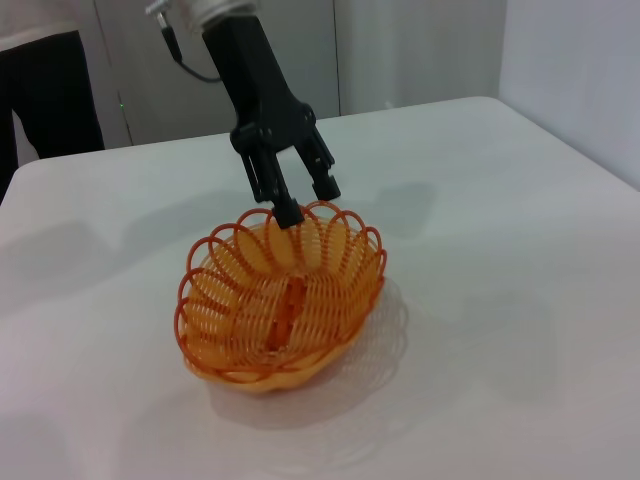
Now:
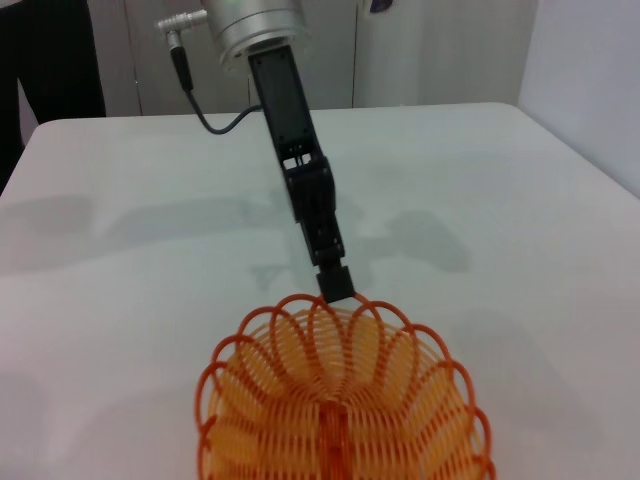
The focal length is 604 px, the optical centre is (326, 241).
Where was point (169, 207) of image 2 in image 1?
[153, 240]
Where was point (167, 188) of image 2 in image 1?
[150, 221]
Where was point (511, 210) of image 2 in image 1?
[497, 207]
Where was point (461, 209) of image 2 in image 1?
[447, 211]
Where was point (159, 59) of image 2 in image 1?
[140, 85]
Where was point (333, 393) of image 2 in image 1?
moved
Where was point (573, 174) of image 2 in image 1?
[557, 163]
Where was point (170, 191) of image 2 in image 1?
[153, 223]
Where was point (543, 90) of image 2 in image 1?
[520, 80]
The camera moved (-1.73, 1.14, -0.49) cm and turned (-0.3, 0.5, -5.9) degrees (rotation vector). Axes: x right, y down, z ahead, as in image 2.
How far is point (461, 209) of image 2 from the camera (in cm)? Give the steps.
In image 1: (447, 211)
Lens distortion: small
Without the rotation = (447, 211) rotated by (0.3, -0.5, 5.9) degrees = (444, 220)
Shift in x = 444 − 461 = -17 px
Pixels from centre = 444 − 326 = 118 px
Depth = (focal length × move right − pixels from centre × move ahead) / shift = (604 × (-1.73) − 118 × (-0.49)) / (-17) = (-1044.92 − (-57.82)) / (-17) = -987.1 / (-17) = 58.1 cm
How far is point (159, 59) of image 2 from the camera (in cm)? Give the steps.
In image 1: (140, 85)
Lens distortion: small
Without the rotation = (140, 85) rotated by (0.3, -0.5, 5.9) degrees = (151, 63)
Shift in x = 151 − 159 = -8 px, too small to triangulate
Depth by eye ≈ 157.6 cm
